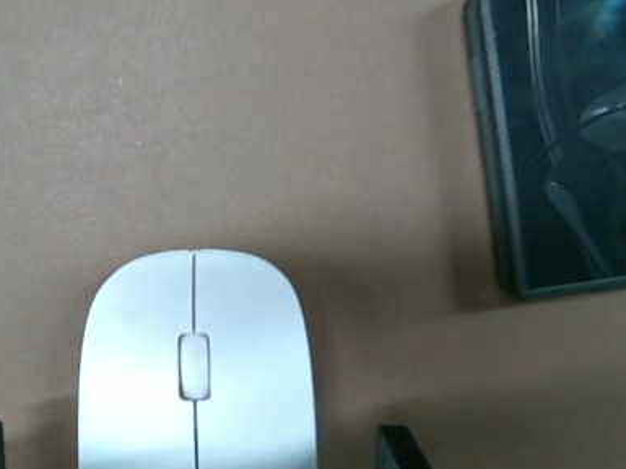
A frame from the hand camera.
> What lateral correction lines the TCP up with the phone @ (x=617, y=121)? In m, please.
right 0.108
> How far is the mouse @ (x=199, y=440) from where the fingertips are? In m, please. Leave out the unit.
0.025
